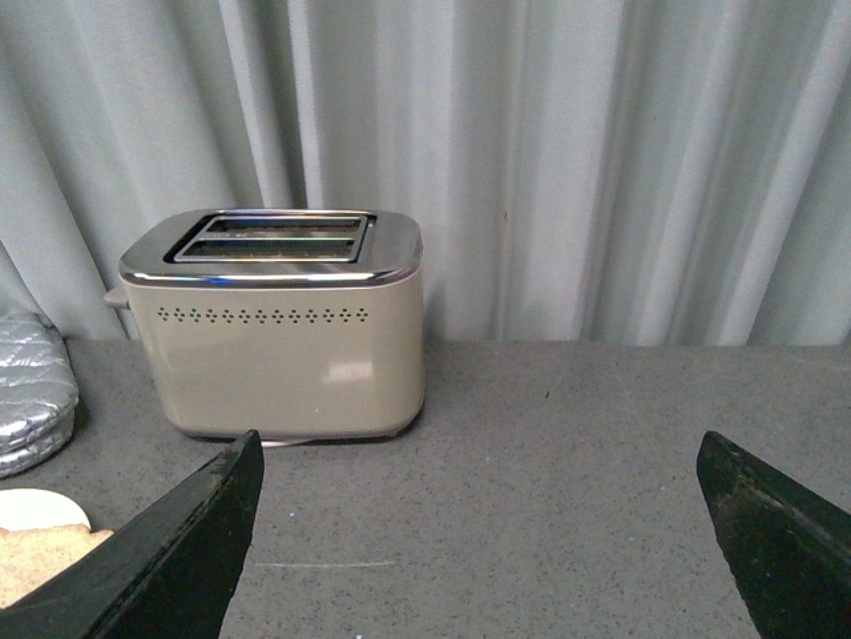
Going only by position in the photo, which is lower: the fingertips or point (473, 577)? In the photo, point (473, 577) appears lower than the fingertips.
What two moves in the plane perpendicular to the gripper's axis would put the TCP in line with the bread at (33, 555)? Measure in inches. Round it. The sideways and vertical offset from the gripper's axis to the bread at (33, 555) is 12 inches to the left and 11 inches down.
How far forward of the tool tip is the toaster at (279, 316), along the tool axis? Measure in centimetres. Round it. Around 29 centimetres to go.
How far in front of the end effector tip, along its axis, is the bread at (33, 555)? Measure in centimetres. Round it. Roughly 17 centimetres.
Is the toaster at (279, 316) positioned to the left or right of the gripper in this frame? Hmm, left.
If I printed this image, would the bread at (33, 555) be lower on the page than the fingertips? Yes.
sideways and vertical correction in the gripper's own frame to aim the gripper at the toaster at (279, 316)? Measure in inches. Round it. The gripper should go 5 inches to the left and 5 inches down.
